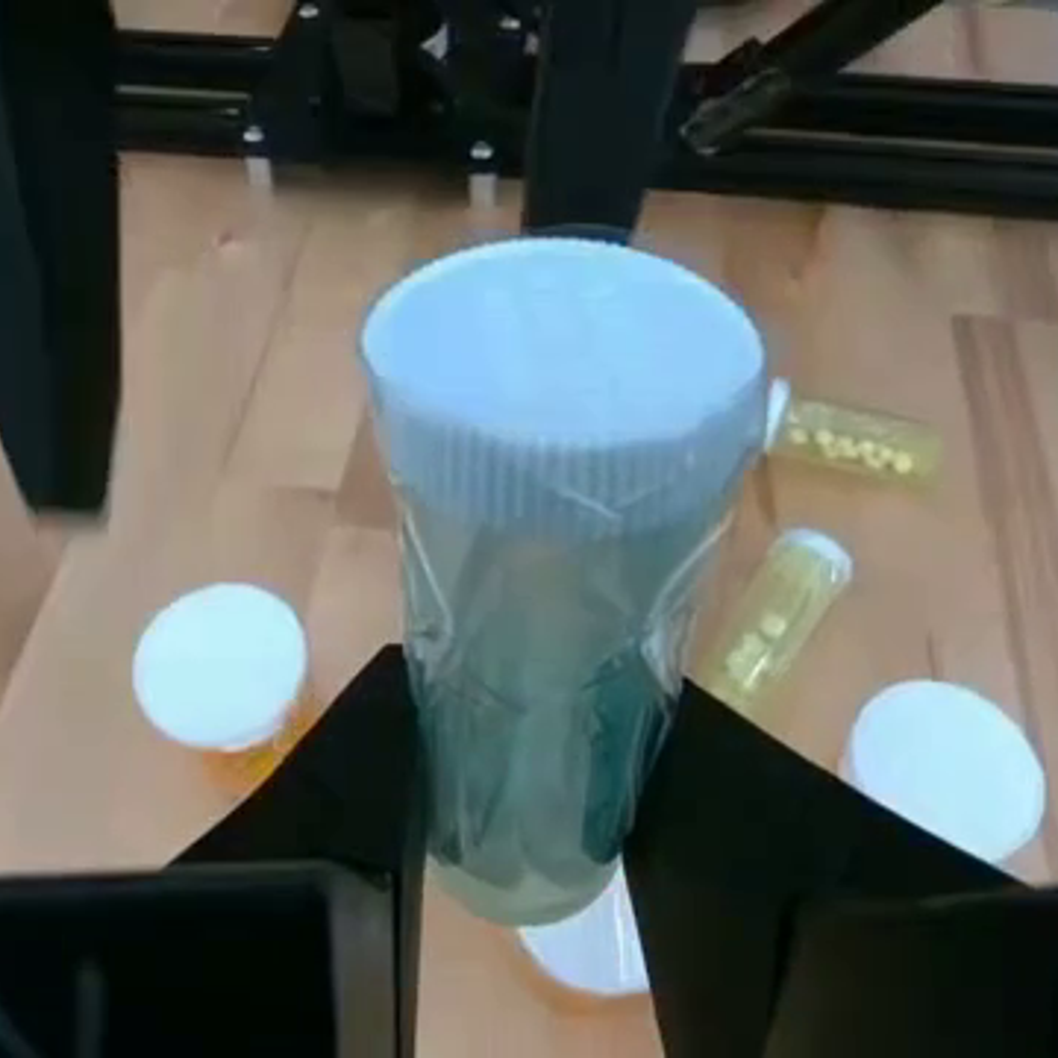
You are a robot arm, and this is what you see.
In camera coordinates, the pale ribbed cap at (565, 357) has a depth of 67 millimetres.
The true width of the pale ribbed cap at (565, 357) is 27 millimetres.
